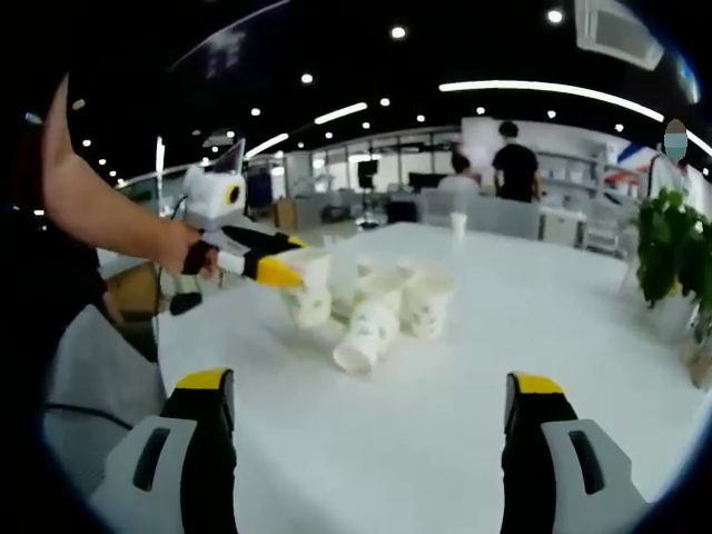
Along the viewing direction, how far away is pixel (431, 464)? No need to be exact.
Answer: approx. 16 cm
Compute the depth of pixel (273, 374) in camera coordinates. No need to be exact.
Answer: approx. 28 cm
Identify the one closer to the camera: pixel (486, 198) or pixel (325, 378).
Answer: pixel (325, 378)
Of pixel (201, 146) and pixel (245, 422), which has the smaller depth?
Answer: pixel (245, 422)
